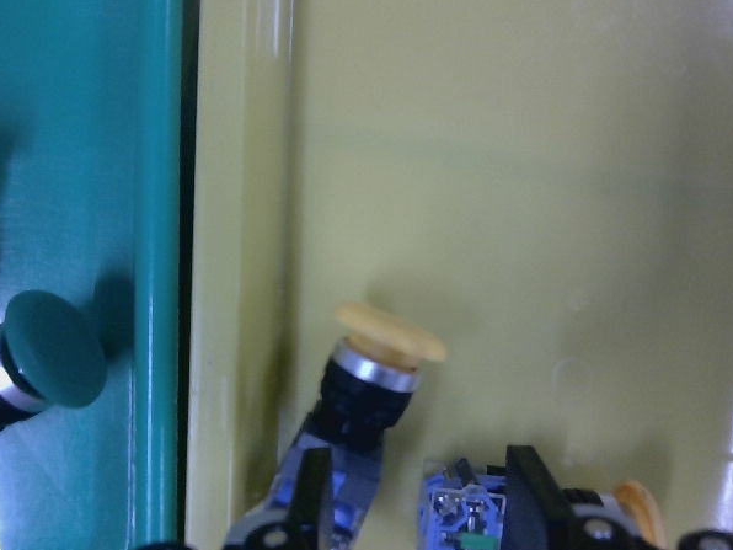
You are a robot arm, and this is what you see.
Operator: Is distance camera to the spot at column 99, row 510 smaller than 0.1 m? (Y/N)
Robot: N
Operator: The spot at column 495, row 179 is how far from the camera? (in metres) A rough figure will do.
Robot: I'd estimate 0.21 m.
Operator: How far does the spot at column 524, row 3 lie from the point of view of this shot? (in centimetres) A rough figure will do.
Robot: Estimated at 20 cm.
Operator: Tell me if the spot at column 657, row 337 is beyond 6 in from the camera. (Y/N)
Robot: Y
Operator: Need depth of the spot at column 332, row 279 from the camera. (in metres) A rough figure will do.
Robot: Looks like 0.20 m.
